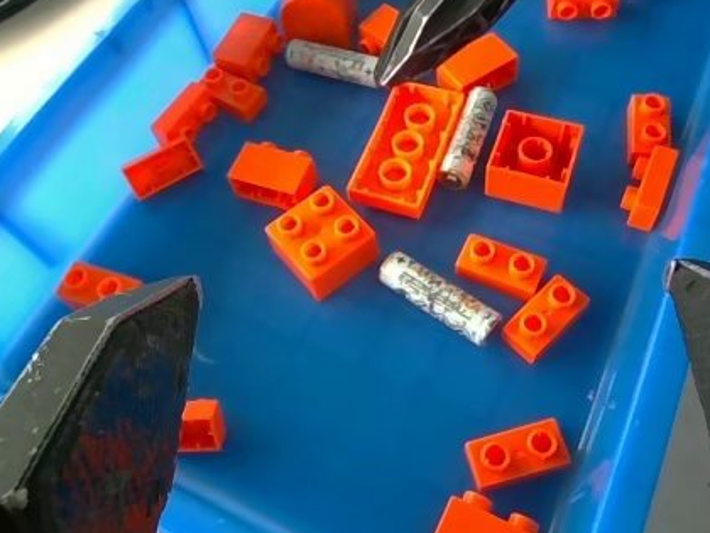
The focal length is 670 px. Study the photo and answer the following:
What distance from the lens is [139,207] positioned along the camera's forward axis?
274mm

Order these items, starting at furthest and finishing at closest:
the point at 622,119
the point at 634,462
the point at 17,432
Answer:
1. the point at 622,119
2. the point at 634,462
3. the point at 17,432

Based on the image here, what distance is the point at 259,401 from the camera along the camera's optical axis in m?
0.230

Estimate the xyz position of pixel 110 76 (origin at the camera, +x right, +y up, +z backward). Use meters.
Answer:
(-0.090, 0.070, -0.249)

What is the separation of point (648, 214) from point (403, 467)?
123mm

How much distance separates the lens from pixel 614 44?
0.287 metres

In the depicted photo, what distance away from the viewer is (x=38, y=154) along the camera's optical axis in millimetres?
233

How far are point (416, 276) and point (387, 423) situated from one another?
0.052 meters

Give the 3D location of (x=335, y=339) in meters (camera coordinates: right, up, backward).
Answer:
(-0.007, -0.026, -0.238)

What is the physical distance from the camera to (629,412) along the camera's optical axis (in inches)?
6.20

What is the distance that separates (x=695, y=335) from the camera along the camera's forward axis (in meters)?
0.092

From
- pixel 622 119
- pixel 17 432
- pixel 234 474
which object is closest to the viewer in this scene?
pixel 17 432

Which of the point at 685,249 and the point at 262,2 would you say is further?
the point at 262,2

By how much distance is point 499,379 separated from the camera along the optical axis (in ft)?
0.729

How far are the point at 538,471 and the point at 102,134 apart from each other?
19.5cm

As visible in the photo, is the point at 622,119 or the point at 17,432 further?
the point at 622,119

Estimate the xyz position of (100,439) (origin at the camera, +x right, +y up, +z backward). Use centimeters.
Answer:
(-2.5, -1.7, -6.7)

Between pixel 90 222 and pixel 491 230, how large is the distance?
0.155 m

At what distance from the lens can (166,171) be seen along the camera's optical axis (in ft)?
0.896

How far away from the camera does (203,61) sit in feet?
0.967

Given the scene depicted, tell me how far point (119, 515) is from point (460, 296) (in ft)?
0.558

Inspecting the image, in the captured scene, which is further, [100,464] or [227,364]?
[227,364]
